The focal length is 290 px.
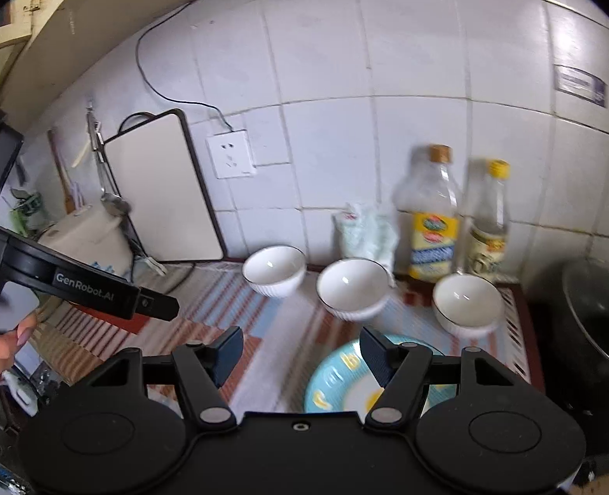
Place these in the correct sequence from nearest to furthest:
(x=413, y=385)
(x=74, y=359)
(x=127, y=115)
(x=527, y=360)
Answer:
(x=413, y=385) → (x=527, y=360) → (x=74, y=359) → (x=127, y=115)

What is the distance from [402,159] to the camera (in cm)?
43.2

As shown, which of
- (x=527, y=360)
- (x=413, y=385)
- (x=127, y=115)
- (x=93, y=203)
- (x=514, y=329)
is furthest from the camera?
(x=93, y=203)

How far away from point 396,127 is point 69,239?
0.736 m

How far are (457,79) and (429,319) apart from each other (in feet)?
1.266

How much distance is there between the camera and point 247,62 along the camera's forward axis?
0.405 metres

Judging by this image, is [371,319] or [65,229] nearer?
[371,319]

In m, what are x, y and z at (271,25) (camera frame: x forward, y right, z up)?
(0.354, -0.049, 0.357)

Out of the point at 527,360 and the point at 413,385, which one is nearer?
the point at 413,385

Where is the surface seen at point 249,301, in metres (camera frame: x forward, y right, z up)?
(0.544, -0.107, -0.104)

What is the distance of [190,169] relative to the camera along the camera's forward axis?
548mm

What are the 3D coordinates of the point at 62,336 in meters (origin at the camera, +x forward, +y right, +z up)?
(0.518, -0.626, -0.216)

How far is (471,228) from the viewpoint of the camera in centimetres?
41.2

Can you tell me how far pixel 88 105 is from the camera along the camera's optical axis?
1.716 ft

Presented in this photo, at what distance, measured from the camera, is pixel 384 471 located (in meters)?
0.038

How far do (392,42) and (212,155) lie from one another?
0.389 metres

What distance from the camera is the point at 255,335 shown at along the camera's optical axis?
0.470 meters

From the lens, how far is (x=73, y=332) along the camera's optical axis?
52.7 centimetres

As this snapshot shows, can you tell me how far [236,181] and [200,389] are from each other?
53.5 centimetres

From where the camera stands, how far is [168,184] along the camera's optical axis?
1.895 ft

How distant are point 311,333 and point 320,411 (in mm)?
159

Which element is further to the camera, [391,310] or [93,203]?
[93,203]

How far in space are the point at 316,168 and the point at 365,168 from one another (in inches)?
3.36
